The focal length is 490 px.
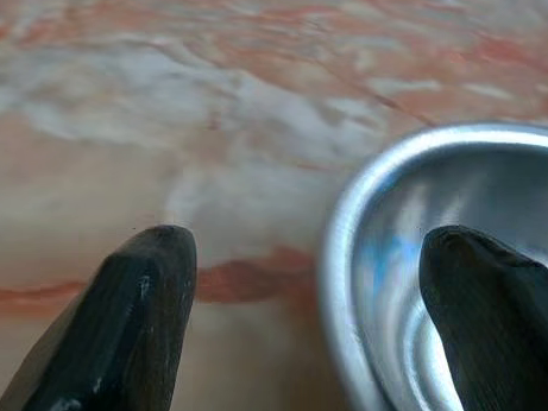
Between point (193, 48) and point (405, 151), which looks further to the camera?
point (193, 48)

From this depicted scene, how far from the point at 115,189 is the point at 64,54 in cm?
9.9

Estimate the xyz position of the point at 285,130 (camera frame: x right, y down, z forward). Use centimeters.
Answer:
(0.5, -3.2, 20.7)

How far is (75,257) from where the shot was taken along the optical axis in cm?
15.7

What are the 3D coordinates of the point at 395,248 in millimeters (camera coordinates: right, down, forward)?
(34, 12, 137)

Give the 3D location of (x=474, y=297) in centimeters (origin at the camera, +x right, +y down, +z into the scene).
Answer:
(3.3, 1.5, 8.0)

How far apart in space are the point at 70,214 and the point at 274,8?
178 millimetres

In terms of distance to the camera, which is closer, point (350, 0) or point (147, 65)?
point (147, 65)

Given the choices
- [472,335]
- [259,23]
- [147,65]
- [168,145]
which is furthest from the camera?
[259,23]

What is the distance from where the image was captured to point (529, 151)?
0.463 ft

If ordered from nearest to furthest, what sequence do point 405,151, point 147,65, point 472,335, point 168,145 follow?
point 472,335, point 405,151, point 168,145, point 147,65

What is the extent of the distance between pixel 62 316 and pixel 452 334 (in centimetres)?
6.9

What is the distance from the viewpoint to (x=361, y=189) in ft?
0.410

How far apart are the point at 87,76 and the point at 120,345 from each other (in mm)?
193

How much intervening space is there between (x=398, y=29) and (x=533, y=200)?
0.537 feet

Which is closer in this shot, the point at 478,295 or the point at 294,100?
the point at 478,295

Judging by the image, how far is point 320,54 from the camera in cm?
25.2

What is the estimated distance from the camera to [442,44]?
26.8 centimetres

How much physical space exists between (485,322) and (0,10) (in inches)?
11.27

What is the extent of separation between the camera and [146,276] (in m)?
0.072

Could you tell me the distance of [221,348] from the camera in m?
0.139

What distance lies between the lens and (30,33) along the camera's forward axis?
9.65 inches

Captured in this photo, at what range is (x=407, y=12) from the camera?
292mm
